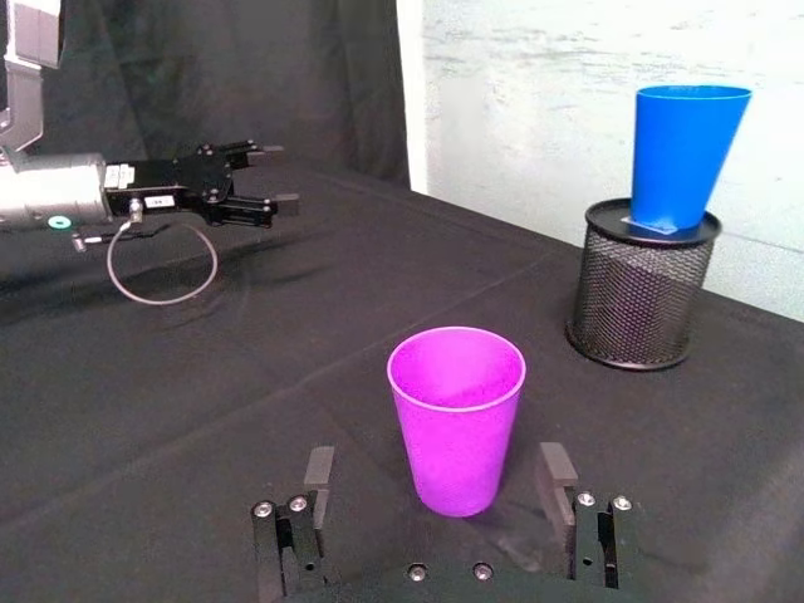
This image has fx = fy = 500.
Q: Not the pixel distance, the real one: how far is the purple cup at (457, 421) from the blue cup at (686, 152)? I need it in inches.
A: My estimate is 8.7in.
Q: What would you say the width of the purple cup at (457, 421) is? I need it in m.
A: I'd estimate 0.055m.
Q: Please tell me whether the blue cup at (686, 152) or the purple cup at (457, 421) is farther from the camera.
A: the blue cup
